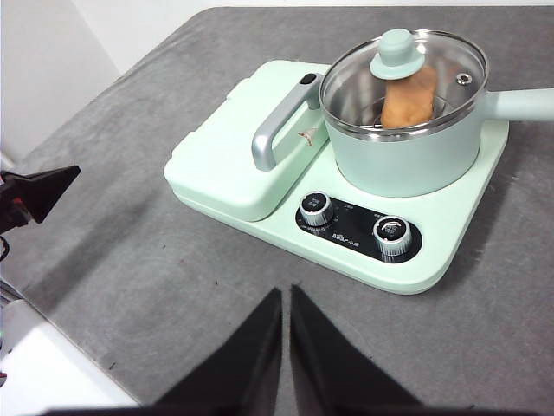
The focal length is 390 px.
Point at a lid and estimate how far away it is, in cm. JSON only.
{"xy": [351, 91], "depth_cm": 41.5}
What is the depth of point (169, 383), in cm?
40.5
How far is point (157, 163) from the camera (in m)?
0.653
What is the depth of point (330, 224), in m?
0.404
